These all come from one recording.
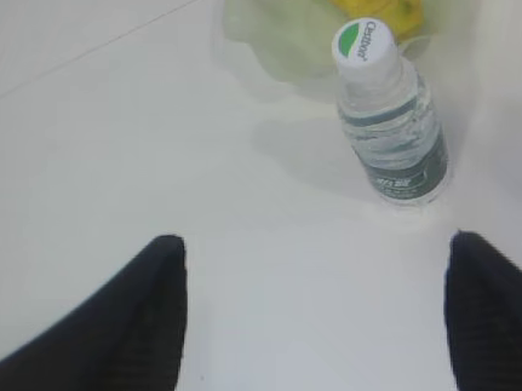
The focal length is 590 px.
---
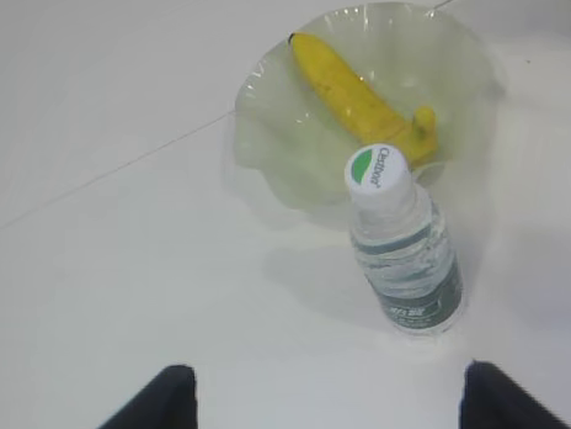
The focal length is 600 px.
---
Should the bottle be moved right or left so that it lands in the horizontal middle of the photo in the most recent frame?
left
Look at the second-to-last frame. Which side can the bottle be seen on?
right
